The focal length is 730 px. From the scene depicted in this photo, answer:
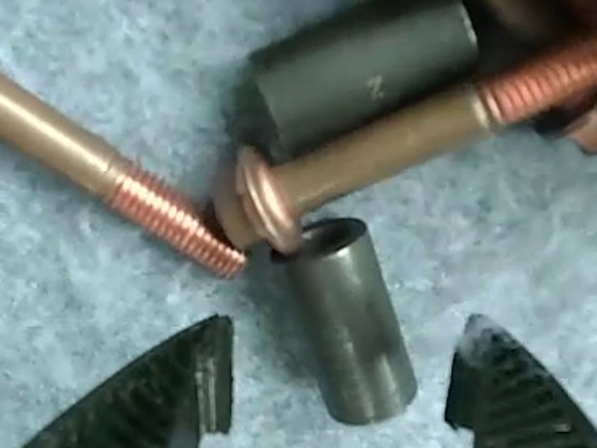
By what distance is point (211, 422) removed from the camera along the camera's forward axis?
113mm

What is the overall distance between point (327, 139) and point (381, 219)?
0.077 ft

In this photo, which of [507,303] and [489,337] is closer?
[489,337]

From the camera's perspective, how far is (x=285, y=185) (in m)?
0.12

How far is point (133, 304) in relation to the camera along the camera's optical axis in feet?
0.45

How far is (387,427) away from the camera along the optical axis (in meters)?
0.15

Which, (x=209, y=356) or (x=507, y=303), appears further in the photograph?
(x=507, y=303)

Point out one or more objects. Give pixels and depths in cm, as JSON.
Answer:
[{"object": "short dark sleeve", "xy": [351, 319], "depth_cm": 12.4}, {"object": "bolt", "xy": [29, 115], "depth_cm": 11.9}]

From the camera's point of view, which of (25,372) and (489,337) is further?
(25,372)

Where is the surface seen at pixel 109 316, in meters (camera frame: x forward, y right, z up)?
(0.139, -0.036, -0.018)

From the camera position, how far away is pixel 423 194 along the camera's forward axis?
0.14 metres

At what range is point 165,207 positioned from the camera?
0.412ft

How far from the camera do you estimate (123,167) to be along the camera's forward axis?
4.86 inches

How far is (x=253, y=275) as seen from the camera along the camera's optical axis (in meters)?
0.14

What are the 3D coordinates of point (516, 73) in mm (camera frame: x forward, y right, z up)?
(112, 33, 23)

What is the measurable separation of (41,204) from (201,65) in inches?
1.53

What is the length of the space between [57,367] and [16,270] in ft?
0.07
